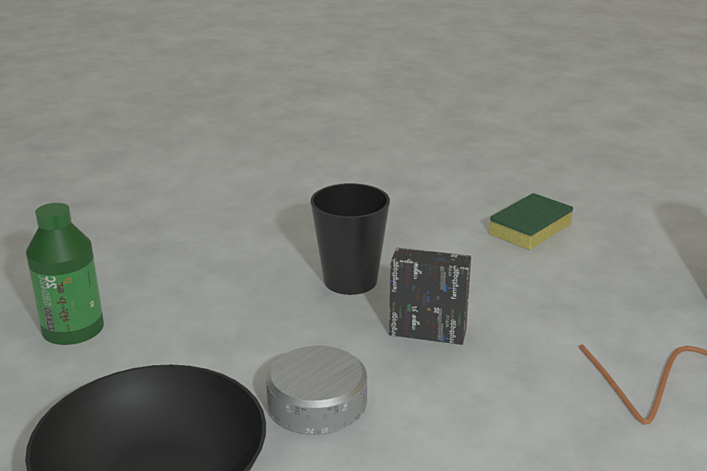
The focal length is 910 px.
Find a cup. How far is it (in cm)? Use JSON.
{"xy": [350, 235], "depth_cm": 90.0}
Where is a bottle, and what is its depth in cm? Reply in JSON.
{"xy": [63, 278], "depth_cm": 83.2}
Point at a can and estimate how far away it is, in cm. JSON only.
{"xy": [317, 389], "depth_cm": 74.7}
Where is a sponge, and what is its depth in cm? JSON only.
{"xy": [530, 221], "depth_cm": 103.6}
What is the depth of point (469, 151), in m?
1.28
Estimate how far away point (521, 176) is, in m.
1.20
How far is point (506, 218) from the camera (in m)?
1.04
